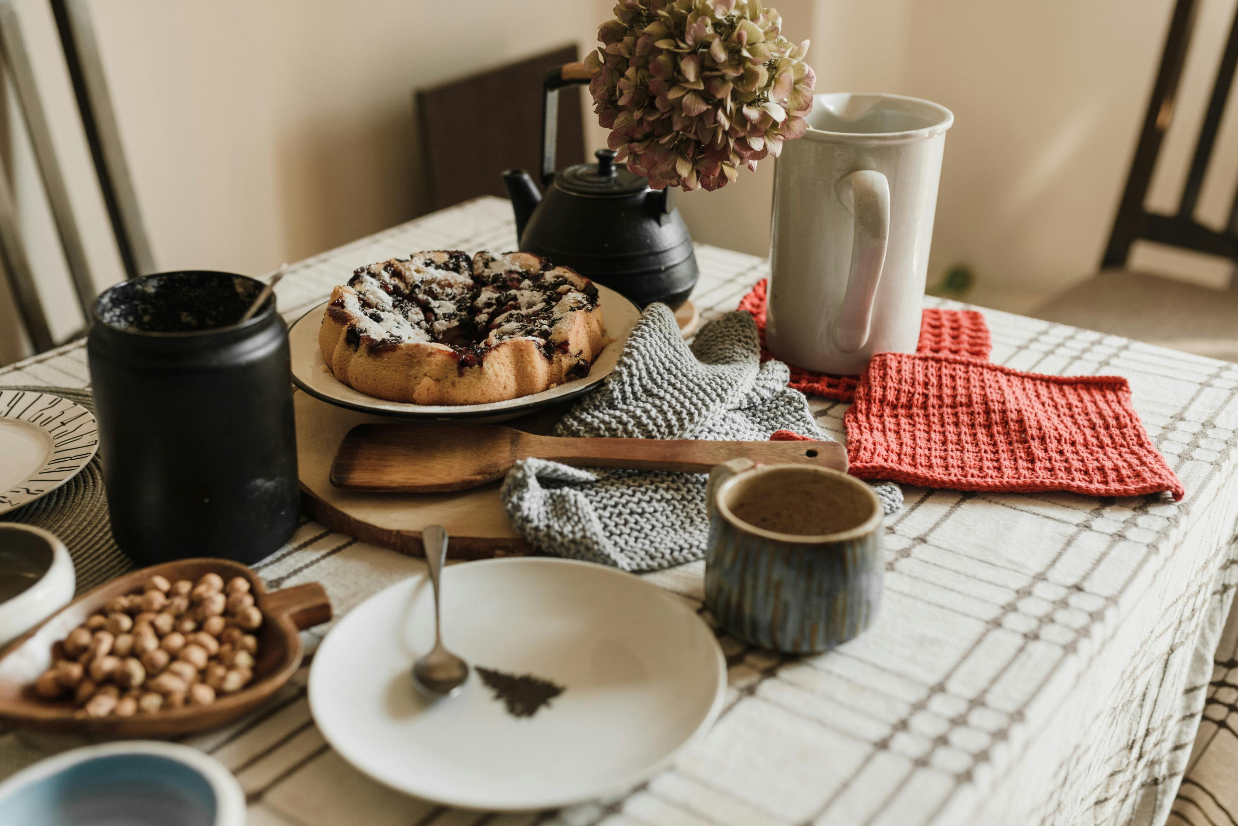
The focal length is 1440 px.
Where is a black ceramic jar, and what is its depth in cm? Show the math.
Pixel: (193, 416)
Endpoints: (173, 273), (215, 555)
Span in pixels = sqrt((215 - 173)**2 + (555 - 273)**2) = 285 px
True span ~ 14.7 cm
Distance from the camera = focal length * true span / span in pixels = 1440 * 14.7 / 285 = 74.3 cm
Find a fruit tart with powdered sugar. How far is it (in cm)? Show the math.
Pixel: (462, 327)
Endpoints: (318, 335), (601, 322)
Span in pixels = sqrt((601 - 318)**2 + (335 - 322)**2) = 283 px
True span ~ 17.6 cm
Distance from the camera = focal length * true span / span in pixels = 1440 * 17.6 / 283 = 89.6 cm
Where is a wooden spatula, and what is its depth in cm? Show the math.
Pixel: (509, 445)
Endpoints: (331, 467), (843, 452)
Span in pixels = sqrt((843 - 331)**2 + (467 - 452)**2) = 512 px
True span ~ 29.7 cm
Distance from the camera = focal length * true span / span in pixels = 1440 * 29.7 / 512 = 83.5 cm
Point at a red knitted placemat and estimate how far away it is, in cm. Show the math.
Pixel: (999, 430)
Endpoints: (848, 410), (1160, 455)
Span in pixels = sqrt((1160 - 848)**2 + (455 - 410)**2) = 315 px
True span ~ 19.6 cm
Distance from the camera = focal length * true span / span in pixels = 1440 * 19.6 / 315 = 89.6 cm
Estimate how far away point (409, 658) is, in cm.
70.7
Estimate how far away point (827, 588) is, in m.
0.69
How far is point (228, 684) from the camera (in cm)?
67.2
